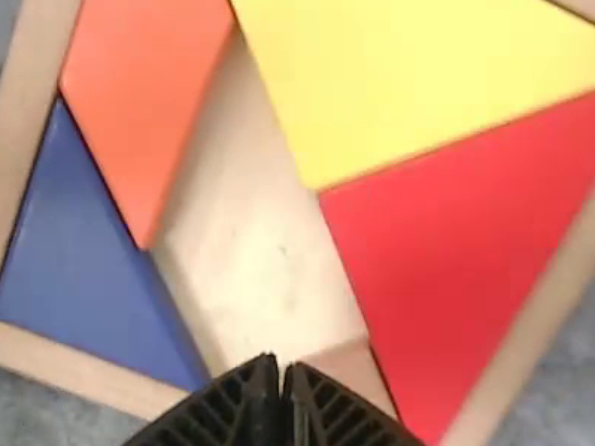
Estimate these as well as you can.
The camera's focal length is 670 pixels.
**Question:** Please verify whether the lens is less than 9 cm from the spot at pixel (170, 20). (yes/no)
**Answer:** No

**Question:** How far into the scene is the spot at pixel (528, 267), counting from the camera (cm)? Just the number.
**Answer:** 13.7

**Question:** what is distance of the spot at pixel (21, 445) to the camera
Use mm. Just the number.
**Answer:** 165

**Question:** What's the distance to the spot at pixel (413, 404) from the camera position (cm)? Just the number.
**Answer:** 14.7

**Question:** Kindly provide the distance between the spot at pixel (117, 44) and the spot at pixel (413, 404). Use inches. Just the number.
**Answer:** 3.8

